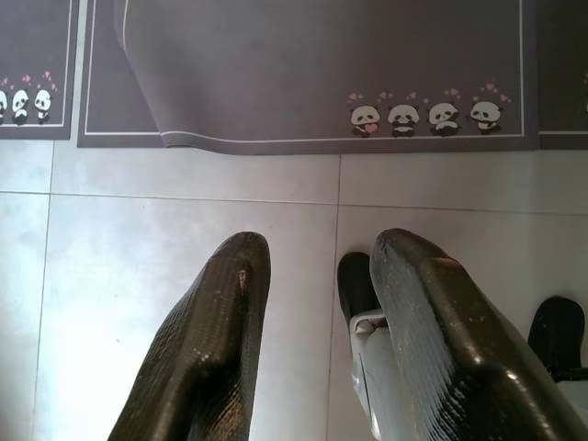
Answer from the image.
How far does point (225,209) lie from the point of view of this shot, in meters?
0.684 m.

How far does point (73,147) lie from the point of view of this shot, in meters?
0.736 m.

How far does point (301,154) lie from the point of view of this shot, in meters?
0.660 m.

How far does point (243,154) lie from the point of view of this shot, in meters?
0.675 m.

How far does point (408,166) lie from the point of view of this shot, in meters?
0.635 m.

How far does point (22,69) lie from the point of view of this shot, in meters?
0.755 m.

